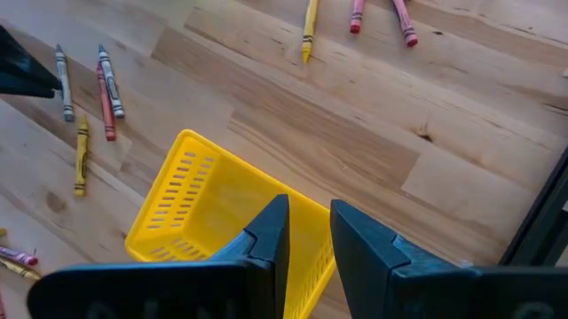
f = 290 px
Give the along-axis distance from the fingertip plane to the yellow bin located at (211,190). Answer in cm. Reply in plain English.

The remaining forward travel before the fingers are even with the yellow bin located at (211,190) is 15.5 centimetres.

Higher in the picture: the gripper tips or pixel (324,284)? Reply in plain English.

In the picture, the gripper tips appear higher than pixel (324,284).

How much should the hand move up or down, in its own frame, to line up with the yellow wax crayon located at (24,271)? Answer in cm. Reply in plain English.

The TCP, moving up or down in gripper coordinates to center on the yellow wax crayon located at (24,271), needs to go 17.6 centimetres down.

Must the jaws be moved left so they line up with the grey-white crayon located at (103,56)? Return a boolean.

true

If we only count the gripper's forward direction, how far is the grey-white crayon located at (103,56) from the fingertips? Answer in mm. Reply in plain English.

The along-axis distance from the fingertips to the grey-white crayon located at (103,56) works out to 245 millimetres.

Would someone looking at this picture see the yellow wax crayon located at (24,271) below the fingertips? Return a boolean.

True.

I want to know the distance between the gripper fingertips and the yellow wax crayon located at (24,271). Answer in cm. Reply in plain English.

Right now, the yellow wax crayon located at (24,271) is 39.2 centimetres from the gripper tips.

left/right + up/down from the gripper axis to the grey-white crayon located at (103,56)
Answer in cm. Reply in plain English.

To center the grey-white crayon located at (103,56) on the tool axis, the gripper moves 22.1 centimetres left and 5.2 centimetres up.

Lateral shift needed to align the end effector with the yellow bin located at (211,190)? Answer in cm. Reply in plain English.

Centering the tool tip on the yellow bin located at (211,190) calls for a sideways translation of 8.6 centimetres left.

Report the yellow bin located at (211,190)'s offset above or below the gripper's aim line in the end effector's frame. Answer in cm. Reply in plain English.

For the arm to point straight at the yellow bin located at (211,190), its up/down shift in the gripper's frame is 7.1 centimetres down.

